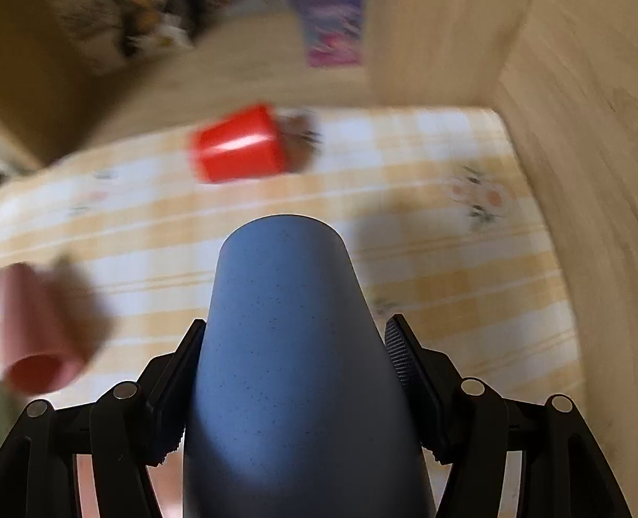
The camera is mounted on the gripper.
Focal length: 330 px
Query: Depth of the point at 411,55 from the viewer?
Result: 0.244 m
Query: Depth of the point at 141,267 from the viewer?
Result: 0.237 m
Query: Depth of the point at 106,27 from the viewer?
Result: 0.299 m
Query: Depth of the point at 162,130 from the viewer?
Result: 0.287 m
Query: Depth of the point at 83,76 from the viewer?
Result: 0.338 m
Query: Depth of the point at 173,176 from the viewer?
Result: 0.266 m
